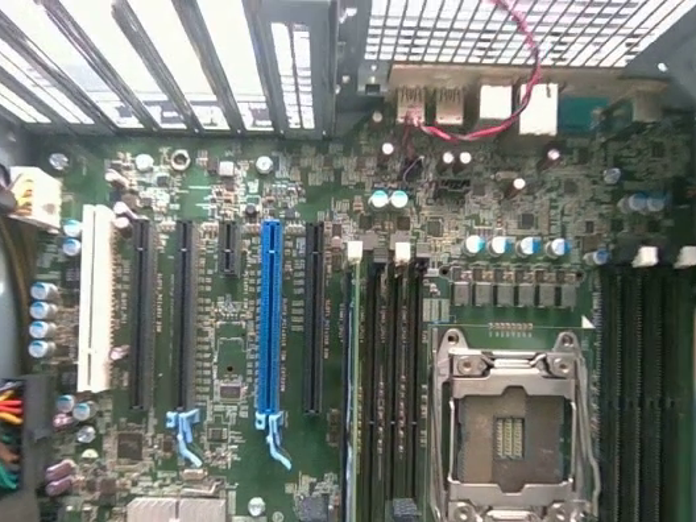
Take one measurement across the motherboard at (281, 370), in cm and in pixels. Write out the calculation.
True span: about 31.7 cm
Edges: (34, 369), (686, 372)
Span in the image = sqrt((686 - 34)^2 + (372 - 369)^2) = 652 px
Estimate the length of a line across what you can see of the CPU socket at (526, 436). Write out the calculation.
True span: about 7.8 cm
Edges: (430, 436), (589, 436)
Span in the image = 589 - 430 = 159 px
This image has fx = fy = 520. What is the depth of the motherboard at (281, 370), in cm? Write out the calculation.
Depth = focal length * true span / span in the image = 520 * 31.7 / 652 = 25.3 cm
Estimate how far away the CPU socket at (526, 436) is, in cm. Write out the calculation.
Depth = focal length * true span / span in the image = 520 * 7.8 / 159 = 25.5 cm
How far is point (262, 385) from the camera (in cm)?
24.2
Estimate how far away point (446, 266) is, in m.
0.253
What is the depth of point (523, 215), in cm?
25.2
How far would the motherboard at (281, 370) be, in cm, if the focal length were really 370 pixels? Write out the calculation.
Depth = focal length * true span / span in the image = 370 * 31.7 / 652 = 18.0 cm
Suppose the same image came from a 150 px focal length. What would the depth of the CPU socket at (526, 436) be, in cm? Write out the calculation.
Depth = focal length * true span / span in the image = 150 * 7.8 / 159 = 7.4 cm
